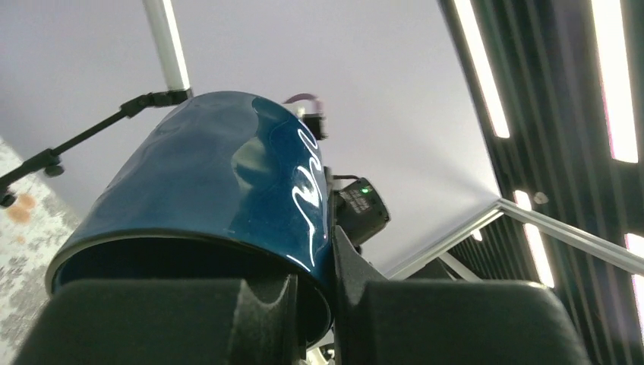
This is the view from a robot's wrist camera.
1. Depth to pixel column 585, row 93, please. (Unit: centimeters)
202.6
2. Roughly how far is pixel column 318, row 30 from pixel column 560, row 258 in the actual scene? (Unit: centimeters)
333.9
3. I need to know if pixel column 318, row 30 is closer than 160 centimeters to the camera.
yes
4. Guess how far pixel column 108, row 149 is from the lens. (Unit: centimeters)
71.3
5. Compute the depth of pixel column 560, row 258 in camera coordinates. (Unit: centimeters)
301.4
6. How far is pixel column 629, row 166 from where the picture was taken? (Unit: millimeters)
2028
